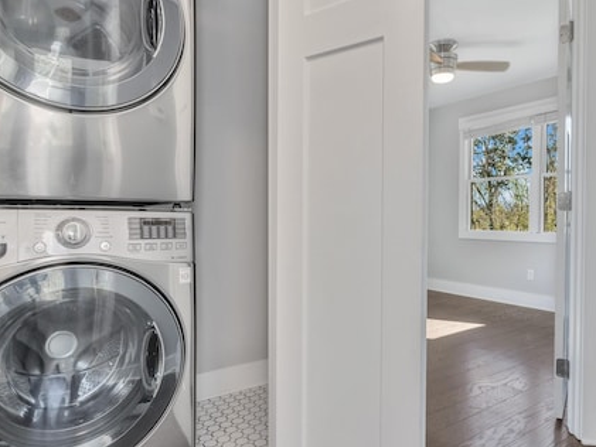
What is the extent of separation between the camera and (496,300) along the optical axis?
4.62 meters

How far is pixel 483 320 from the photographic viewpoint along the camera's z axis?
3771 mm

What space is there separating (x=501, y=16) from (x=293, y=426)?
317 centimetres

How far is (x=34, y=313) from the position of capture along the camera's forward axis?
1.11 meters

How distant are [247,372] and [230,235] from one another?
74 cm

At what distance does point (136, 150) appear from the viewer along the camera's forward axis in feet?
4.14

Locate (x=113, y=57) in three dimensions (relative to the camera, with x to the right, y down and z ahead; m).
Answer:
(-0.53, -0.48, 1.25)

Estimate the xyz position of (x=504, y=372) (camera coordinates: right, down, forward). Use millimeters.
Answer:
(1313, 947, 2434)

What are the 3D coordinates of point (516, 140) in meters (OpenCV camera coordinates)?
(2.55, -0.96, 4.52)

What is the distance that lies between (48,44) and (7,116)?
229 millimetres

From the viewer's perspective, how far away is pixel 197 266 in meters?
2.06

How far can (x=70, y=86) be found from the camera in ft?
3.88

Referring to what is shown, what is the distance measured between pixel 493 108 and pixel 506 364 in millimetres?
3250

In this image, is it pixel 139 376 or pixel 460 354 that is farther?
pixel 460 354

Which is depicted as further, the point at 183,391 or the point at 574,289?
the point at 574,289

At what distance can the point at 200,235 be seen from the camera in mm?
2084

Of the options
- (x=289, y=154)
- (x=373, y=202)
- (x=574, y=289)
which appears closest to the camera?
(x=373, y=202)

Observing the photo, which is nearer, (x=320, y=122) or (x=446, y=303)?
(x=320, y=122)

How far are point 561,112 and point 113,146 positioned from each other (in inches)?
74.8

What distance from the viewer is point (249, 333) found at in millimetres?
2205

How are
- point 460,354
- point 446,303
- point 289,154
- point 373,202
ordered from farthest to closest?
point 446,303 > point 460,354 > point 289,154 > point 373,202

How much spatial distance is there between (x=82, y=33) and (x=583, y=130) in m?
1.89

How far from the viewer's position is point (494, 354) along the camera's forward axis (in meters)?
2.79
